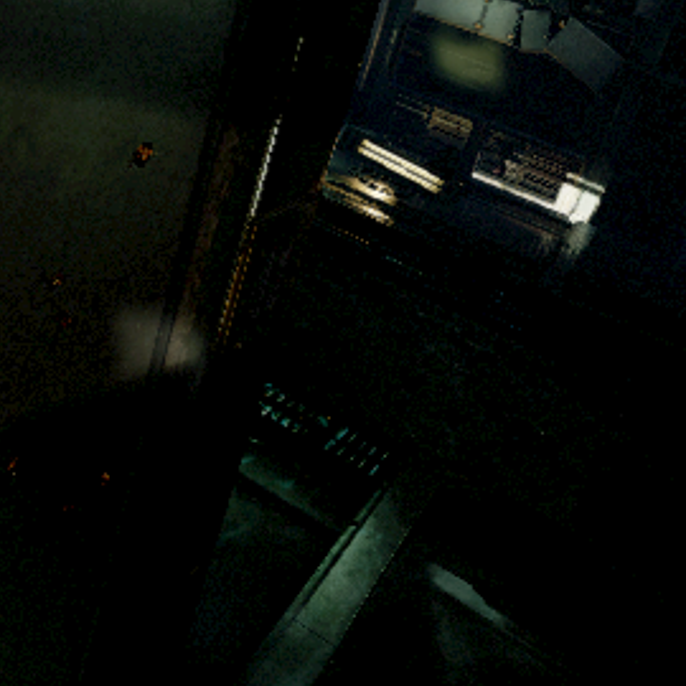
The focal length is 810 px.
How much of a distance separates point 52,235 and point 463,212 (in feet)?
32.5

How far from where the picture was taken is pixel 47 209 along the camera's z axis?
0.94m

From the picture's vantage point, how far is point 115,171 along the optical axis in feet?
3.34

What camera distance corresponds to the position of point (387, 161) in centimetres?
1080

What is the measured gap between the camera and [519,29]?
11080 millimetres

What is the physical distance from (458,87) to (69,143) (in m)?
11.6

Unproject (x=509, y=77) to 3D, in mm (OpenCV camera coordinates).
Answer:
(2452, -3973, 11482)

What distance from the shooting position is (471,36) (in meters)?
11.5

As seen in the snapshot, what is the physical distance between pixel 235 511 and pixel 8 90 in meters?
4.20

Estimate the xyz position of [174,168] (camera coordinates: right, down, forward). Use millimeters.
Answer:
(-244, -256, 1137)

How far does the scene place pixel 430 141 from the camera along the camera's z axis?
478 inches

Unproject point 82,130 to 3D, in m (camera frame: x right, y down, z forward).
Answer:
(-0.31, -0.25, 0.92)

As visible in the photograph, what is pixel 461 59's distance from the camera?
452 inches

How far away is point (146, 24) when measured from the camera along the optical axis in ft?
3.02

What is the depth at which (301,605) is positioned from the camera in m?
4.29
